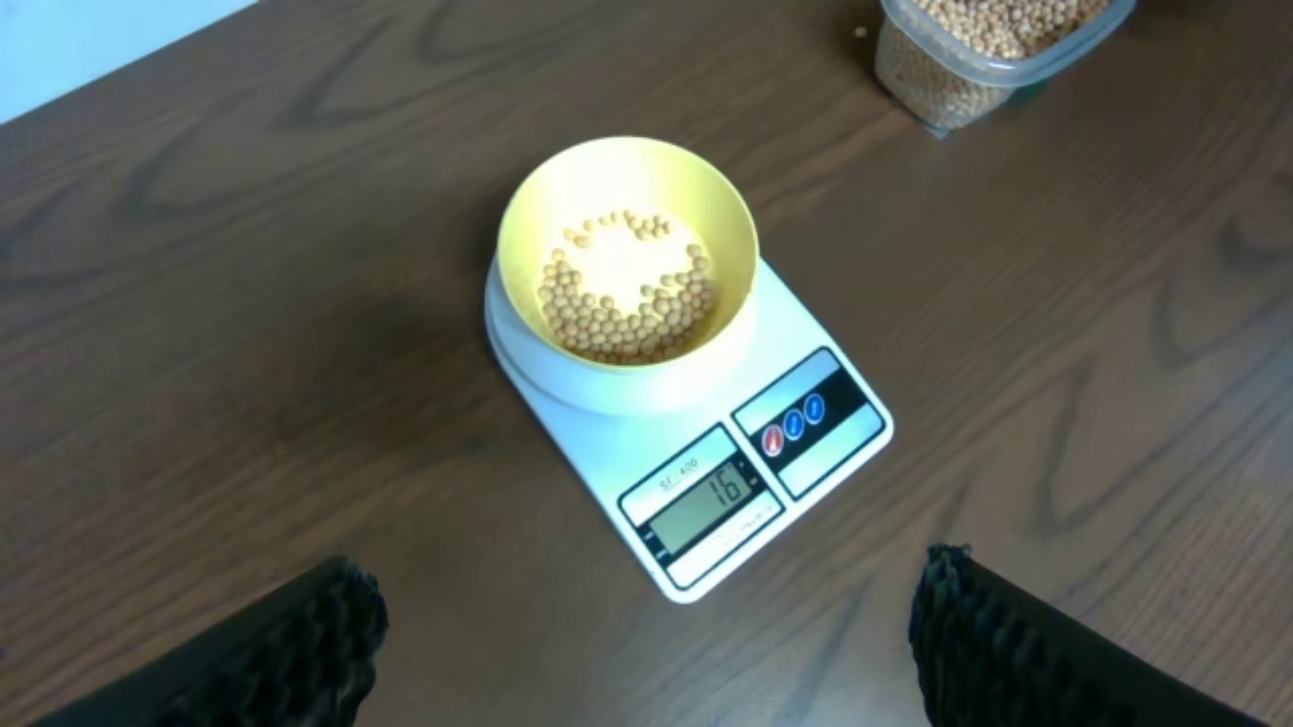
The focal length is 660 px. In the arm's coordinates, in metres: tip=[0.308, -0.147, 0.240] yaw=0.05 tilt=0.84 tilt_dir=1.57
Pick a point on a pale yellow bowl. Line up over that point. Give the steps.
Pale yellow bowl: pixel (621, 172)
Where the gripper would land: (622, 620)
Error right in the image ~ -0.006 m
Error up in the image ~ 0.211 m
Image right, in the arm's axes = (cos(yaw), sin(yaw)) = (cos(0.05), sin(0.05)) = (0.999, 0.050)
Image up, in the arm's axes = (-sin(yaw), cos(yaw)) = (-0.050, 0.999)
Move = error right * image right + error up * image up = -0.006 * (0.999, 0.050) + 0.211 * (-0.050, 0.999) = (-0.017, 0.210) m
Target = tip + move = (0.308, -0.147) + (-0.017, 0.210) = (0.291, 0.063) m
Distance to move = sqrt((-0.017)**2 + 0.210**2) = 0.211 m
Lined up already (within 0.02 m)? 0.211 >= 0.02, so no
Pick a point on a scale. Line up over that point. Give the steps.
Scale: pixel (708, 473)
Where the gripper would land: (622, 620)
Error right in the image ~ 0.042 m
Error up in the image ~ 0.070 m
Image right, in the arm's axes = (cos(yaw), sin(yaw)) = (cos(0.05), sin(0.05)) = (0.999, 0.050)
Image up, in the arm's axes = (-sin(yaw), cos(yaw)) = (-0.050, 0.999)
Move = error right * image right + error up * image up = 0.042 * (0.999, 0.050) + 0.070 * (-0.050, 0.999) = (0.038, 0.072) m
Target = tip + move = (0.308, -0.147) + (0.038, 0.072) = (0.346, -0.075) m
Distance to move = sqrt(0.038**2 + 0.072**2) = 0.081 m
Lined up already (within 0.02 m)? 0.081 >= 0.02, so no
